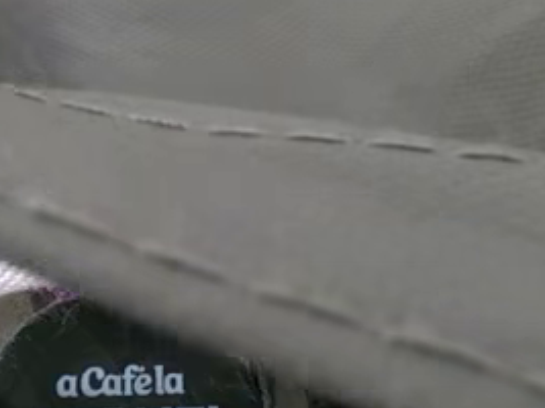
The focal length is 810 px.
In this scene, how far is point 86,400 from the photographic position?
9.7 centimetres

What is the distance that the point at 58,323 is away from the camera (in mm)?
99

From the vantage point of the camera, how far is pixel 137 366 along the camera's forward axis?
0.099 m

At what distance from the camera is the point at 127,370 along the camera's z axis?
0.098 metres
